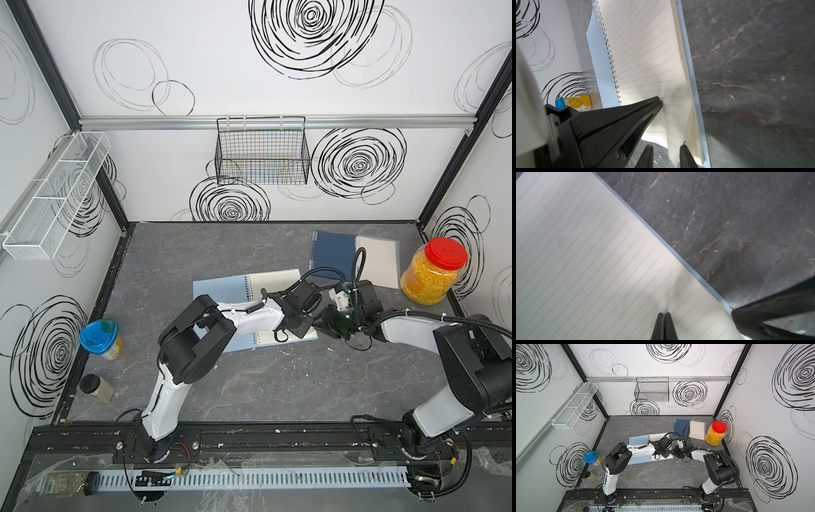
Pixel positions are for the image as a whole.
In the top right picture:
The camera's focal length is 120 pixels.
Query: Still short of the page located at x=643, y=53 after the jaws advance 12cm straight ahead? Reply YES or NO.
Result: NO
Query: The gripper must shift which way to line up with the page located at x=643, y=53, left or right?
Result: left
